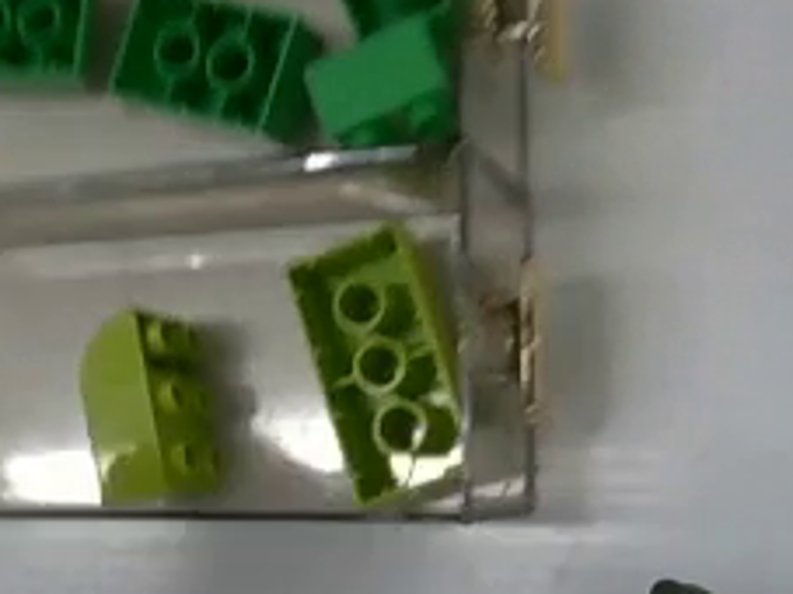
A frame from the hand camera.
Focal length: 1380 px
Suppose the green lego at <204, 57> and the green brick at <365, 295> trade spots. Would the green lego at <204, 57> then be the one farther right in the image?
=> yes
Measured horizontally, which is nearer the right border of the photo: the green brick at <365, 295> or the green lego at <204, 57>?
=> the green brick
